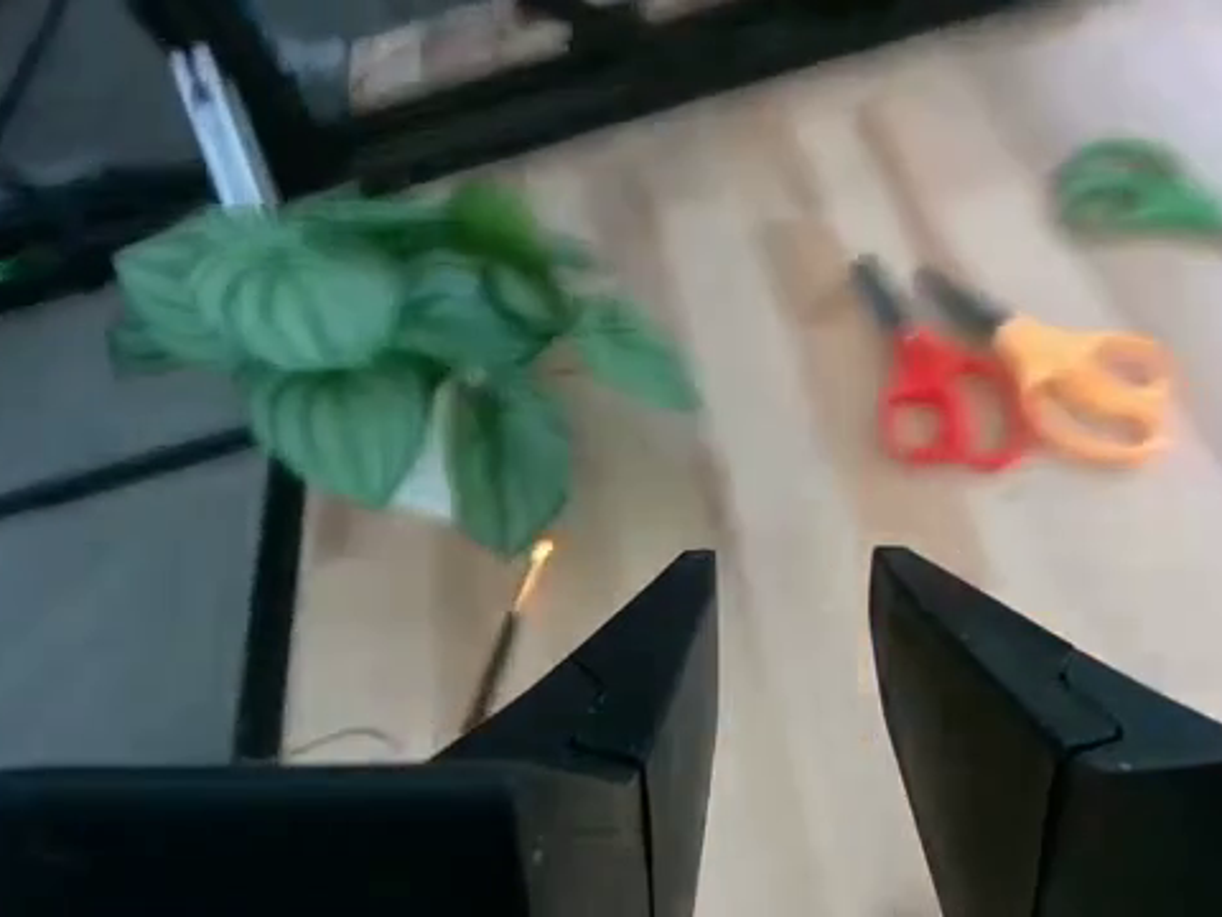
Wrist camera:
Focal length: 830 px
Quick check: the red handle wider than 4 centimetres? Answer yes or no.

yes

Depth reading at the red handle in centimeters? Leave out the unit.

34.4

